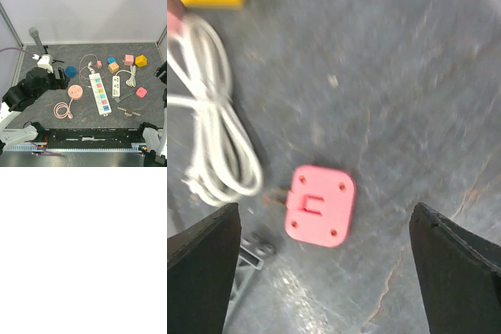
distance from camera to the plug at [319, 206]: 30.7 centimeters
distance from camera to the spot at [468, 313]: 8.8 centimeters
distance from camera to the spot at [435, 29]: 31.2 centimeters
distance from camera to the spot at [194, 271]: 9.6 centimeters
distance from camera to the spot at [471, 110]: 30.1 centimeters
